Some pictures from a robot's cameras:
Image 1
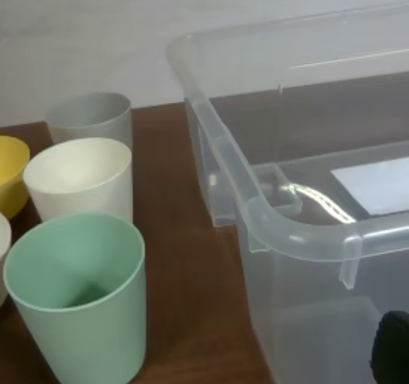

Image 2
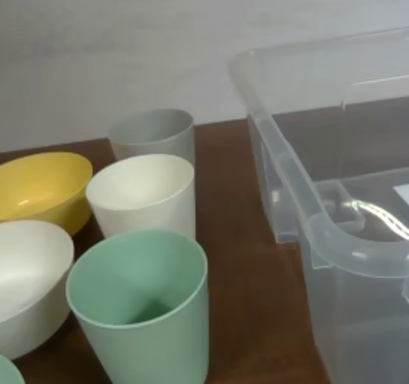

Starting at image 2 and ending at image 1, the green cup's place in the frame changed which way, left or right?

Left.

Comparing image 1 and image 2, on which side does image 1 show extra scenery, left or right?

Right.

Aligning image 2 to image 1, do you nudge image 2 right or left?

Left.

